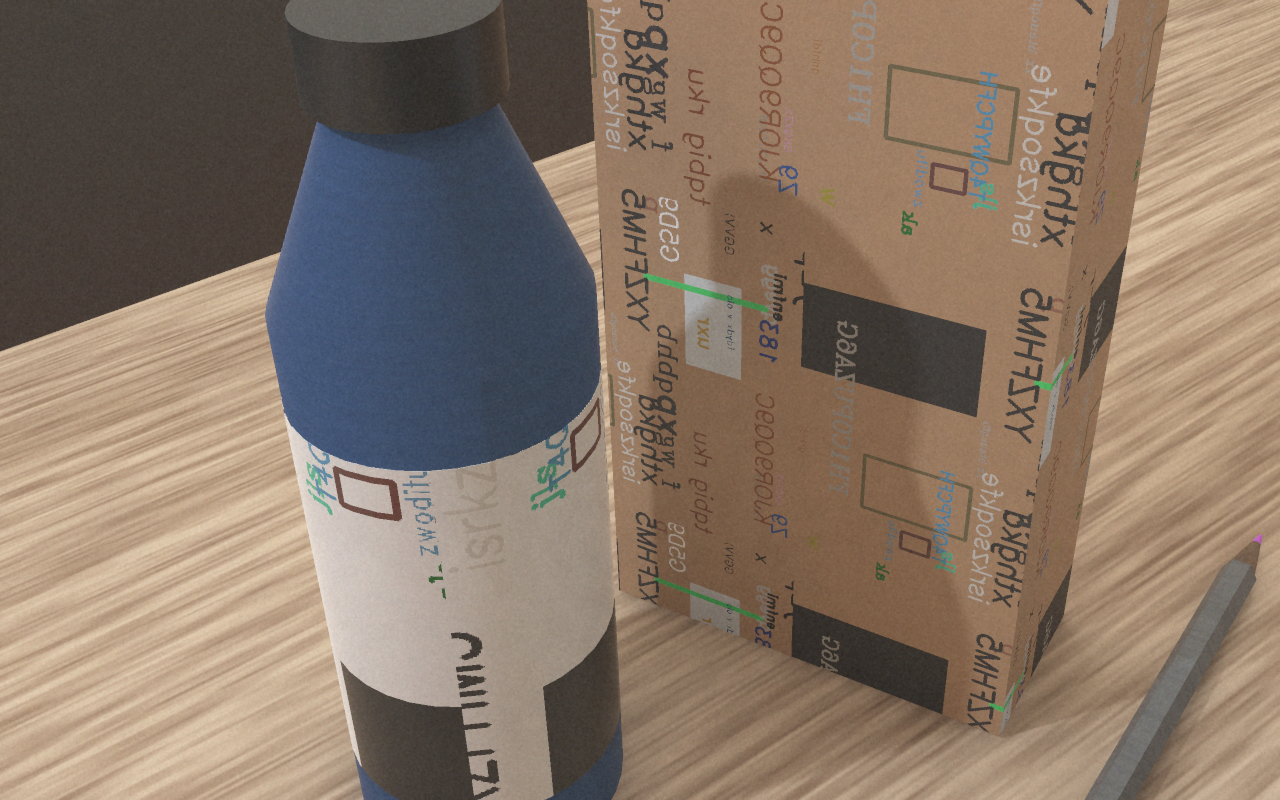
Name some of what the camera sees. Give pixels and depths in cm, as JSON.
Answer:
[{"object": "bottle", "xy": [446, 415], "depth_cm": 21.9}]

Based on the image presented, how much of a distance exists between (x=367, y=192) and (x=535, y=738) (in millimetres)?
103

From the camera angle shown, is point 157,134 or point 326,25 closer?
point 326,25

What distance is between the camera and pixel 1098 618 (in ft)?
1.07

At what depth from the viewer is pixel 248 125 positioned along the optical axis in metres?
0.56

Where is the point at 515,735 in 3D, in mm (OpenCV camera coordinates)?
(-21, 57, 259)

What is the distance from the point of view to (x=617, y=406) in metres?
0.31

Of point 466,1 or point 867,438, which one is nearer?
point 466,1

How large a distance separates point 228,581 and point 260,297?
12.8cm

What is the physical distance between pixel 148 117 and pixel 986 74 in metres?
0.38

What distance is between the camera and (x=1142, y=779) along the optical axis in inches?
11.15

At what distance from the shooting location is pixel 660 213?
0.28 meters

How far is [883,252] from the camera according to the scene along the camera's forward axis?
0.833ft

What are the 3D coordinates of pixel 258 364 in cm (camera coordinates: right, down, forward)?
(-10.6, -1.0, 41.9)

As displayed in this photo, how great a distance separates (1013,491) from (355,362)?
0.390 feet

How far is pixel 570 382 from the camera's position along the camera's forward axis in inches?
9.04

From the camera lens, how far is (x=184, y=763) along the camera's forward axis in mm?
300

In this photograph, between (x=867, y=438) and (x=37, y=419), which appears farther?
(x=37, y=419)
